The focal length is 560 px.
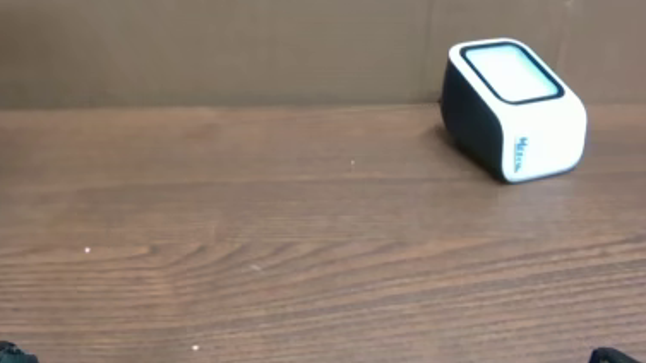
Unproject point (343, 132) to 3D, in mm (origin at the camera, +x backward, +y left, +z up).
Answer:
(-569, -20, 50)

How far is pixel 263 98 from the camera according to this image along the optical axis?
0.633 meters

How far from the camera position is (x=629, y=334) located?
1.114 ft

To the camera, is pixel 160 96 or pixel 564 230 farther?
pixel 160 96

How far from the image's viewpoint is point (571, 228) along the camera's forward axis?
0.433m

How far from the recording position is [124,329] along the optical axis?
0.330 metres

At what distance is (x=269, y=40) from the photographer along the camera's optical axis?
1.970ft

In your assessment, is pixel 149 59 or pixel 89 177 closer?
pixel 89 177

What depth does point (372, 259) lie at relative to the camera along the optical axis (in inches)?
15.50

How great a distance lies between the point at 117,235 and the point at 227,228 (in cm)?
8.2

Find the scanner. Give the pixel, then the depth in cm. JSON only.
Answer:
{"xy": [514, 110], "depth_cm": 46.7}

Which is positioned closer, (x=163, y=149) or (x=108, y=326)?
(x=108, y=326)

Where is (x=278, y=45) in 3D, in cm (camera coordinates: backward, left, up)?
(-60.3, 4.9, 14.8)

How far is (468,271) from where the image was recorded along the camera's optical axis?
38.6 cm

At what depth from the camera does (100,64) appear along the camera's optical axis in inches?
23.63

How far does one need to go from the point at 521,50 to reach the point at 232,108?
0.997 feet

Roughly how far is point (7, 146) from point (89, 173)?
113 millimetres

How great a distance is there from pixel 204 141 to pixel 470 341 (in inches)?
12.86
